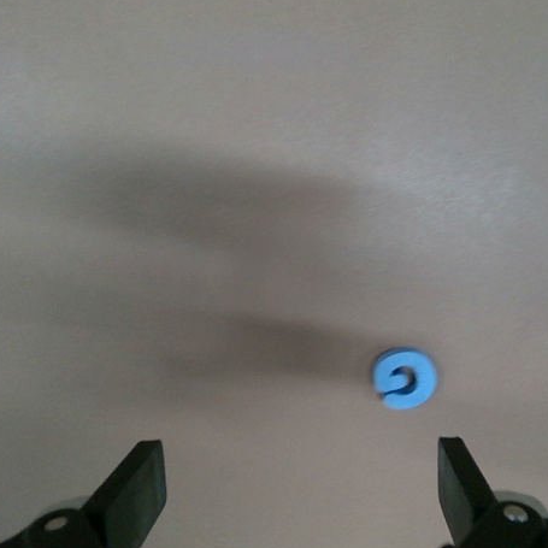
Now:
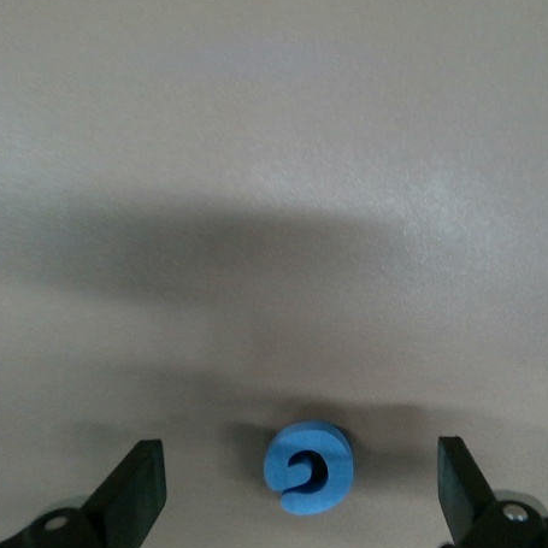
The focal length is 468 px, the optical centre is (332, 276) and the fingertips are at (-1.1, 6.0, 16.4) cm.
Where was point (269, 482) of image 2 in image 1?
[376, 385]
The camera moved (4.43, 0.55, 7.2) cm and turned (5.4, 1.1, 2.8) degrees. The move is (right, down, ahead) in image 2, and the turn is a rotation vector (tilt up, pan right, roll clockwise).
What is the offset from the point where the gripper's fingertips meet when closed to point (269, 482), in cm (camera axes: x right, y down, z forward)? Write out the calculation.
In image 1: (376, 385)
Lens distortion: small
With the camera's turn undone = (376, 385) rotated by (-5.4, -1.1, -2.8) degrees = (375, 430)
Shift in x = 375 - 269 = 106 px
Pixels from centre = 375 - 332 = 43 px
Depth = (focal length * move right - pixels from centre * move ahead) / shift = (468 * 4.43 - 43 * 7.2) / 106 = (2073.24 - 309.6) / 106 = 1763.64 / 106 = 16.6 cm
Right of the camera = (x - centre x) * depth / focal length = (269 - 332) * 16.6 / 468 = -2.2 cm
Down from the camera = (y - centre y) * depth / focal length = (482 - 276) * 16.6 / 468 = 7.3 cm
Offset = (right, down, depth) - fingertips = (-2.2, 7.3, 16.6) - (-1.1, 6.0, 16.4) = (-1.1, 1.3, 0.2) cm
Between the fingers? maybe
